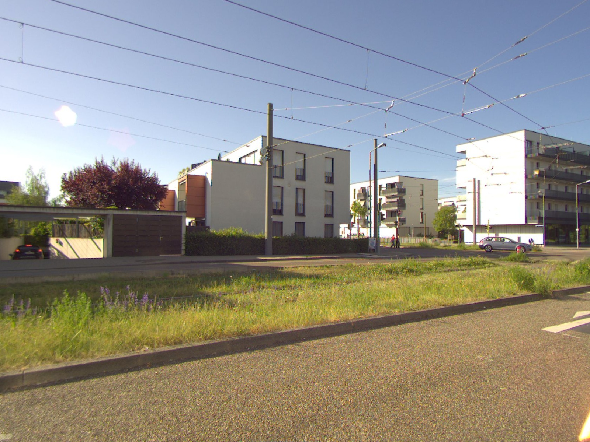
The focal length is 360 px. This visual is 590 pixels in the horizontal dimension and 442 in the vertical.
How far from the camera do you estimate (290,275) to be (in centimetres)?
1123

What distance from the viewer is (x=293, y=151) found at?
31.0 metres

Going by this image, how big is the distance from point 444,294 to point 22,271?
520 inches

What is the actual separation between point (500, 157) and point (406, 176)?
72.4 ft

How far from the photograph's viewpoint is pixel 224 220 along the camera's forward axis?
27.1 meters

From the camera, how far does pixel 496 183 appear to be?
2274 inches

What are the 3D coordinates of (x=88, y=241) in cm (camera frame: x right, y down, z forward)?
(-1482, 139, 2529)

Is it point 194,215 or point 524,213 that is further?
point 524,213

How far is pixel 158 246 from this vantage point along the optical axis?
68.5 feet

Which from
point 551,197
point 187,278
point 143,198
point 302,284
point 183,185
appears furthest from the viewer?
point 551,197

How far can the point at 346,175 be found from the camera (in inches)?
1353

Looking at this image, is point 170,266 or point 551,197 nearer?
point 170,266

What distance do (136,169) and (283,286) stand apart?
23.6 meters

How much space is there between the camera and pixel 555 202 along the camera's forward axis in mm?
59605

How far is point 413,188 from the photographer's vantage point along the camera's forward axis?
79.0m

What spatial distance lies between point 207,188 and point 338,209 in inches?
497

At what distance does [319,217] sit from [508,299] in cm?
2489

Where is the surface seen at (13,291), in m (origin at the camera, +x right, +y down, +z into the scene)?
(-6.58, 1.58, 8.12)

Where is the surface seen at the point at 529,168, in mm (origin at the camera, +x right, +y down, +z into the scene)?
(34880, -7509, 56281)

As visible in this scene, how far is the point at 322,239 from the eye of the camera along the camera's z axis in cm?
2746

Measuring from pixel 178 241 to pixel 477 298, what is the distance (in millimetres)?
17741

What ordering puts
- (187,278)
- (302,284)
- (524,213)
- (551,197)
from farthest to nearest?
(551,197)
(524,213)
(187,278)
(302,284)
